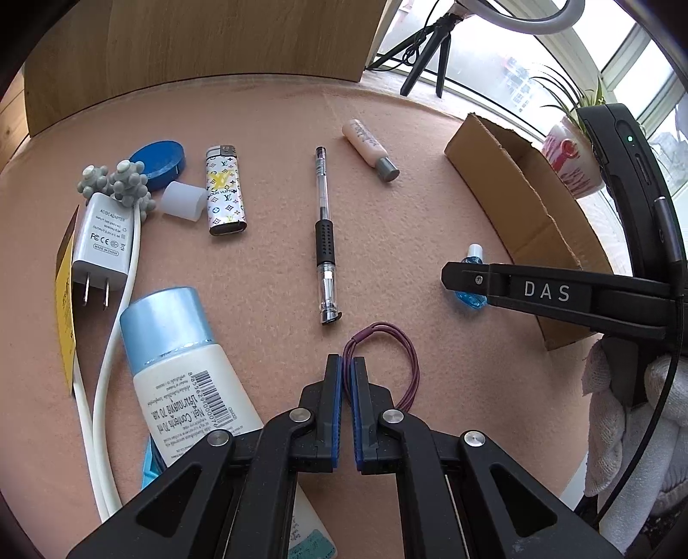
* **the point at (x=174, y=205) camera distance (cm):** 13.2
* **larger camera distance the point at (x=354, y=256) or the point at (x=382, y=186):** point at (x=382, y=186)
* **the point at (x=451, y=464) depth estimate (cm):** 6.1
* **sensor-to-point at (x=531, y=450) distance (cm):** 14.3
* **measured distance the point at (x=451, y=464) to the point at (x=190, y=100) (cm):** 35.6
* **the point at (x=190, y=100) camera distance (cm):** 19.4
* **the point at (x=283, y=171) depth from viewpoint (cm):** 18.0
